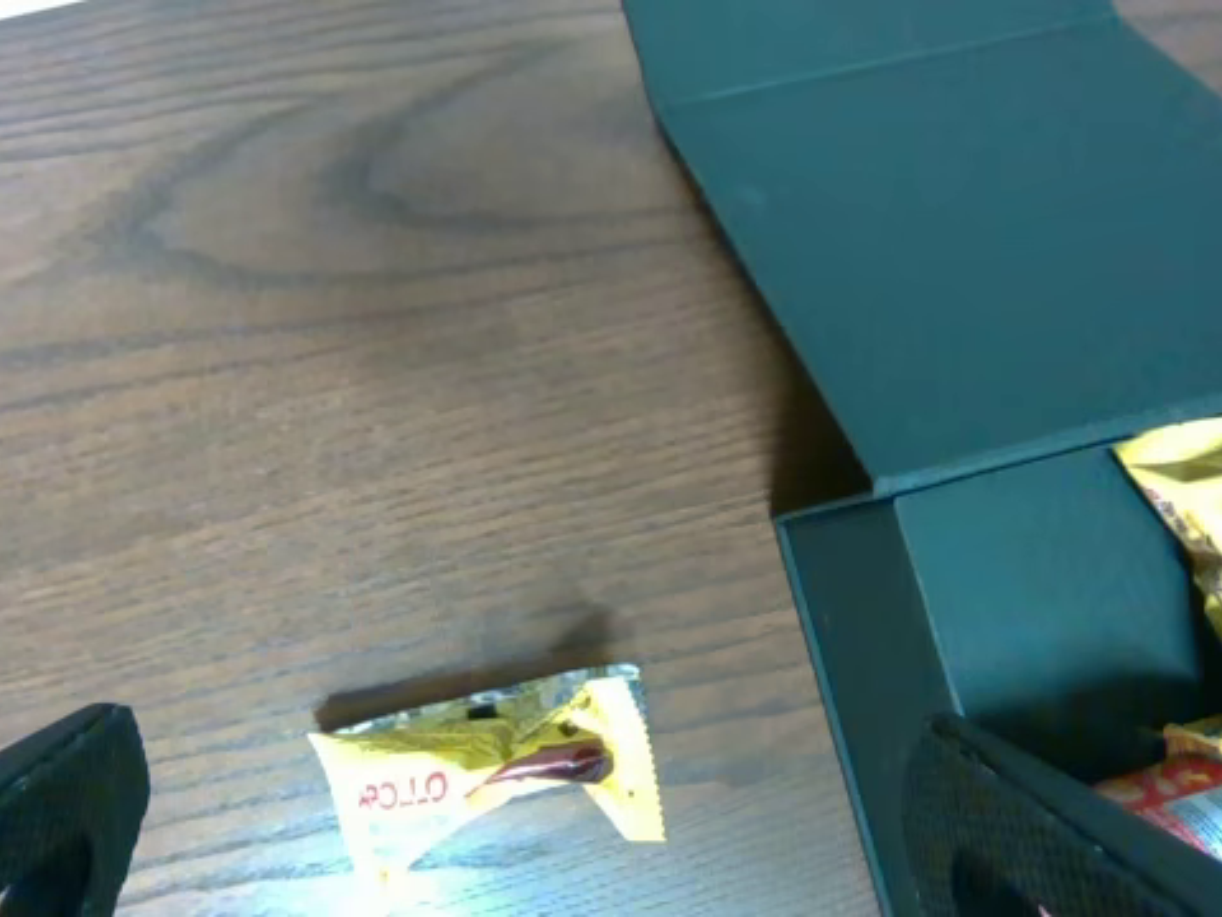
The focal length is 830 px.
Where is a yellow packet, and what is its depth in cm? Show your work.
Position in the image: (428, 765)
Opposite edges: (337, 807), (650, 749)
Span in the image = sqrt((650 - 337)^2 + (807 - 749)^2) = 318 px
Physical span ≈ 10.4 cm
Depth = focal length * physical span / span in the image = 830 * 10.4 / 318 = 27.1 cm
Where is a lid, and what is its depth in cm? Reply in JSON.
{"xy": [1024, 227], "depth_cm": 27.2}
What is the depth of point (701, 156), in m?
0.304
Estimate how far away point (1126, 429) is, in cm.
23.0
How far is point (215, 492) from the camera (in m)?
0.295
